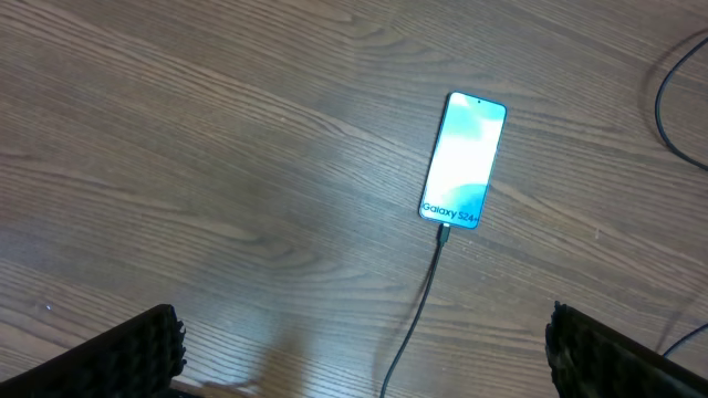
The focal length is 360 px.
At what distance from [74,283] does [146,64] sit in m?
0.26

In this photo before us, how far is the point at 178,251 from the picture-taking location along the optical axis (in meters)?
0.41

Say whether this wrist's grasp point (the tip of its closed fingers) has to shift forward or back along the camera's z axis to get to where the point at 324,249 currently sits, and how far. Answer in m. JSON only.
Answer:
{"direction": "forward", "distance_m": 0.335}

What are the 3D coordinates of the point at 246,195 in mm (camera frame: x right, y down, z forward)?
(-127, -5, 419)

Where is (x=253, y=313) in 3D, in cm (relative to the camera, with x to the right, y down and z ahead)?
(-11.9, 13.5, 42.5)

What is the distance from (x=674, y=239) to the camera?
47.2cm

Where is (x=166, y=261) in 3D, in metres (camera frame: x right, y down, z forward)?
(-0.218, 0.071, 0.414)

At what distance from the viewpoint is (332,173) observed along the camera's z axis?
1.402 feet

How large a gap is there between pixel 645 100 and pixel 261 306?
552 mm

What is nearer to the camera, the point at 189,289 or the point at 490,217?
the point at 189,289

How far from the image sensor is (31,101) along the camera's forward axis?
39.5 cm

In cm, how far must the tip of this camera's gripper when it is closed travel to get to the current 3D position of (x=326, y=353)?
37.3

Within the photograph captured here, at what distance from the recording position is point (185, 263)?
1.364 feet

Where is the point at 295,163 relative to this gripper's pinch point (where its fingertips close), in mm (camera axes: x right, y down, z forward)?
(-68, -77, 328)

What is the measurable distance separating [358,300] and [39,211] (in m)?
0.38

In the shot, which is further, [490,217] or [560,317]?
[490,217]

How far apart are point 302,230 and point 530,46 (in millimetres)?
361

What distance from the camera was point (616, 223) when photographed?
1.520 ft

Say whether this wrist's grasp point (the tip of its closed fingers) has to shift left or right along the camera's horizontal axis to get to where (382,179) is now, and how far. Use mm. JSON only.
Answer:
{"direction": "right", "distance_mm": 34}

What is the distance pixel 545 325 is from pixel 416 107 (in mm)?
323

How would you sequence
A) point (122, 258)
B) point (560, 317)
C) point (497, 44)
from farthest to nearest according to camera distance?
1. point (497, 44)
2. point (122, 258)
3. point (560, 317)

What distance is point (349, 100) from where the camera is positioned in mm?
426

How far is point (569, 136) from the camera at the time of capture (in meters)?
0.45

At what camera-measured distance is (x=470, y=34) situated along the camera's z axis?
437 millimetres

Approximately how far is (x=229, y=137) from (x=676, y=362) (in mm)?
648

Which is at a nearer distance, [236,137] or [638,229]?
[236,137]

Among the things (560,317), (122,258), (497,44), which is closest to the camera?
(560,317)
